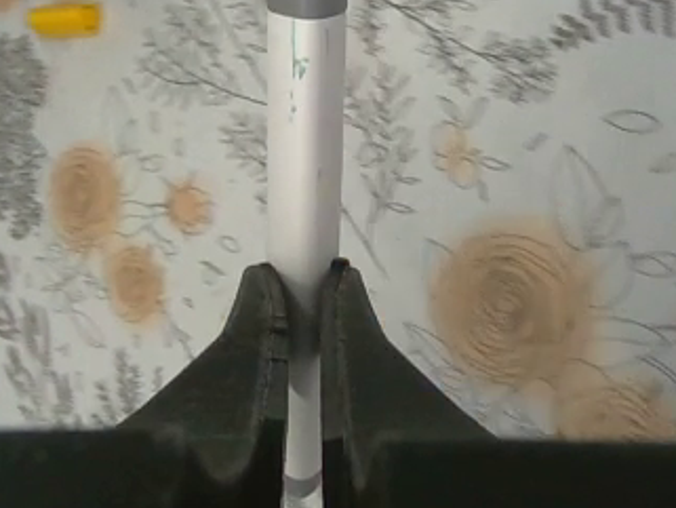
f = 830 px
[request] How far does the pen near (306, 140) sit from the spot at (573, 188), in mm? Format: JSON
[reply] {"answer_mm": 102}
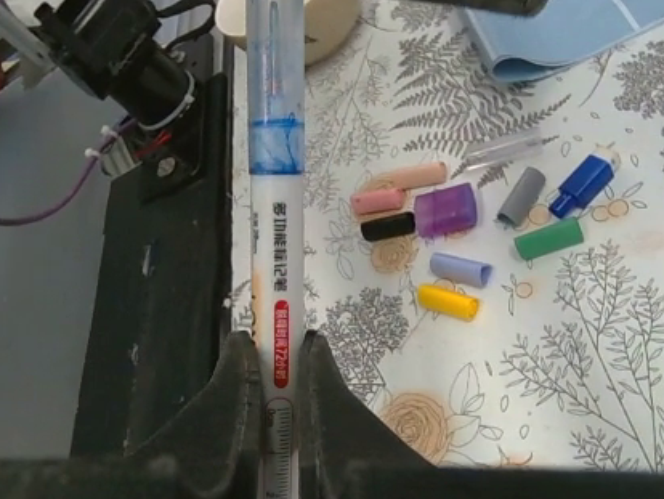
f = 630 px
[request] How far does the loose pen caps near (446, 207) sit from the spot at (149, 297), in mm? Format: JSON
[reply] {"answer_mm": 234}
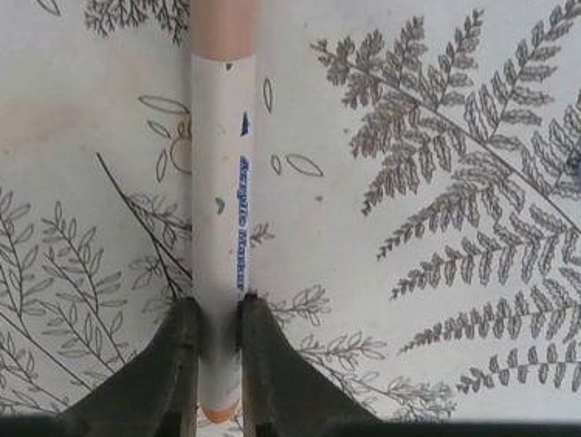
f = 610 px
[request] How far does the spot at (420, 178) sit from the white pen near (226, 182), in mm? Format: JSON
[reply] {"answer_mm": 45}
